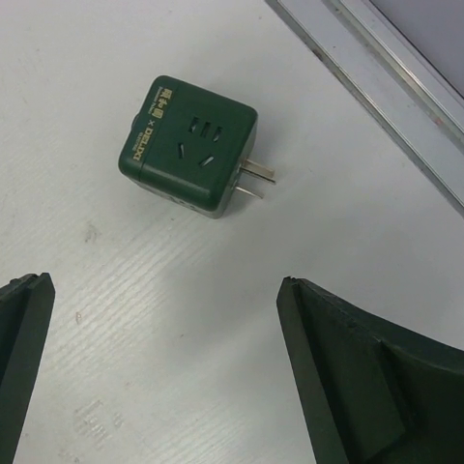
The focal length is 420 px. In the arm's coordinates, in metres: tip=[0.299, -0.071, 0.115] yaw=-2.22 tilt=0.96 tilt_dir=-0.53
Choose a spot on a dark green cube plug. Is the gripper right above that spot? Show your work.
Dark green cube plug: at (188, 145)
Spot straight below the gripper: (197, 274)
Error right in the image ≈ 0.002 m
Error up in the image ≈ 0.065 m
Image right, in the arm's axes = (cos(yaw), sin(yaw)) = (cos(-2.22), sin(-2.22)) = (-0.605, -0.797)
Image up, in the arm's axes = (-sin(yaw), cos(yaw)) = (0.797, -0.605)
Move = error right * image right + error up * image up = 0.002 * (-0.605, -0.797) + 0.065 * (0.797, -0.605) = (0.051, -0.041) m
Goal = tip + move = (0.299, -0.071) + (0.051, -0.041) = (0.350, -0.112) m
Length of the move = sqrt(0.051^2 + (-0.041)^2) = 0.065 m
Lined up (within 0.02 m)? 0.065 >= 0.02, so no
